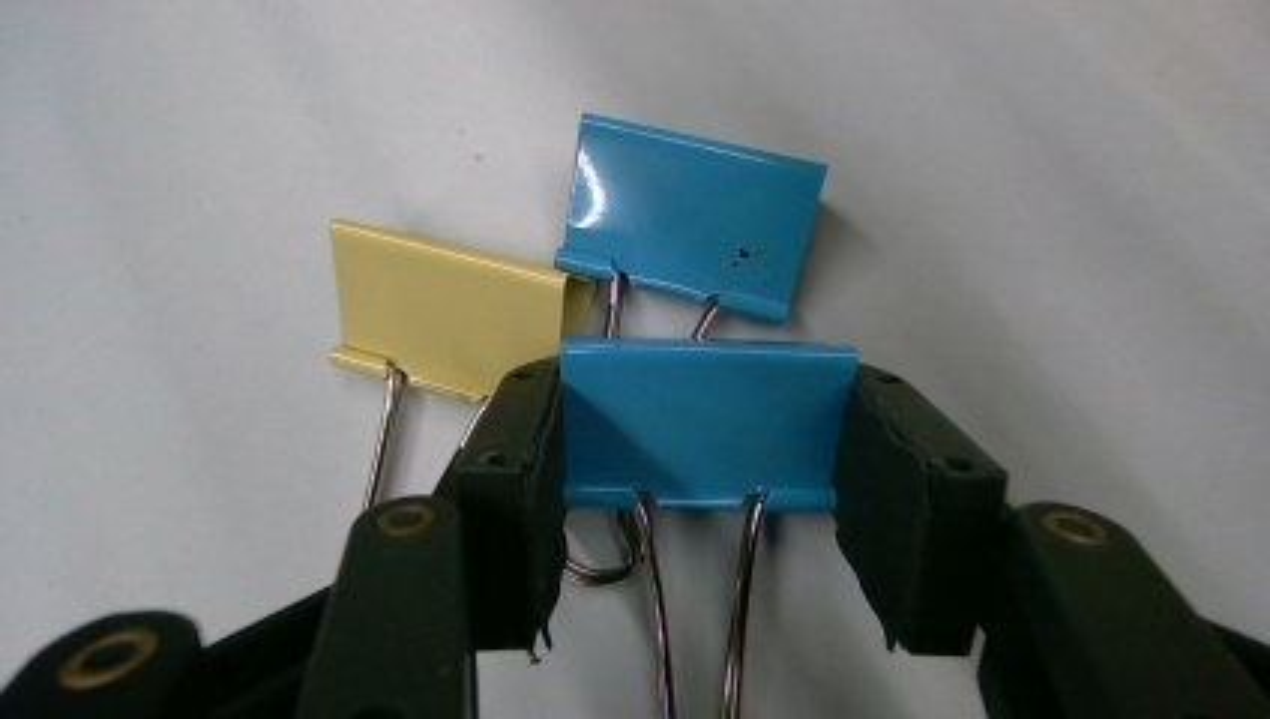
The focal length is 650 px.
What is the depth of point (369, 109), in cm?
13.8
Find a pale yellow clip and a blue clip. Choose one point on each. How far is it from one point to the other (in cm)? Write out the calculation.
Pale yellow clip: at (456, 313), depth ≈ 10.6 cm
Blue clip: at (693, 208), depth ≈ 10.7 cm
Difference across the image ≈ 4.2 cm
Depth difference = 10.7 - 10.6 = 0.1 cm
Distance = sqrt(difference across the image^2 + depth difference^2) = sqrt(4.2^2 + 0.1^2) = 4.2 cm
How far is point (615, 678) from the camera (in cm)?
10.5
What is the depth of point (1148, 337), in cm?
11.0
